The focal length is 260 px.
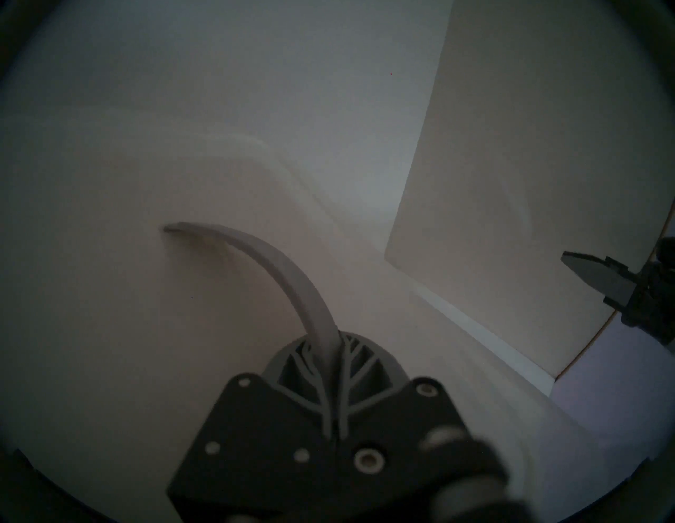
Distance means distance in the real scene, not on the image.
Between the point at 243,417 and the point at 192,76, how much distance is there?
34.0 cm

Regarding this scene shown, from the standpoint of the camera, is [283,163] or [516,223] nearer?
[283,163]

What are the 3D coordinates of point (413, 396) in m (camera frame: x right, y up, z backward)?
(0.023, -0.040, -0.073)

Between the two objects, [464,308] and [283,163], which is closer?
[283,163]

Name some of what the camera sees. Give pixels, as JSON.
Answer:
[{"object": "grey handle", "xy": [278, 270]}]

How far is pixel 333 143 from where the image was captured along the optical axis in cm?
43.7

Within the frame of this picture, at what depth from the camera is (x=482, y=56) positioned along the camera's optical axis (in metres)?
0.426

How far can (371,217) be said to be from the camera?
0.628 metres

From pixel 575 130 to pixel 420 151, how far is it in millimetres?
324

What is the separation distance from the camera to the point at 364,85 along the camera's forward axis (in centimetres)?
41.1

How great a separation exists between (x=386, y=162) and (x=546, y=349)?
54.2cm

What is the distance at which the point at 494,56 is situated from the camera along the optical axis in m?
0.410

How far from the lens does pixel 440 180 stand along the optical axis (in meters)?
0.581

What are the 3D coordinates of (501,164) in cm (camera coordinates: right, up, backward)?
(33.1, 19.1, -47.4)

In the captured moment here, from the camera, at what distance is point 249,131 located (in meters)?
0.333

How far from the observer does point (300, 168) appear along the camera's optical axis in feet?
1.376

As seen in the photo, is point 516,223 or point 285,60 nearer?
point 285,60

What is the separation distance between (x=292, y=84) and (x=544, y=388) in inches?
28.85
